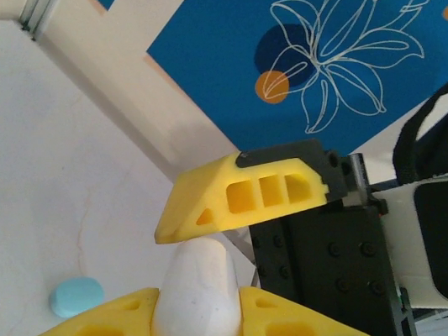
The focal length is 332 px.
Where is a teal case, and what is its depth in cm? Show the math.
Location: (77, 296)
Edge pixels: (51, 306), (99, 285)
Apparent span = sqrt((99 - 51)^2 + (306 - 285)^2) = 52 px
Physical span ≈ 5.7 cm
Distance from the camera = focal length * physical span / apparent span = 332 * 5.7 / 52 = 36.4 cm
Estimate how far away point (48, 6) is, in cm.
68.7
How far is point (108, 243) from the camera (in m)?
0.48
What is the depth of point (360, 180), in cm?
14.6
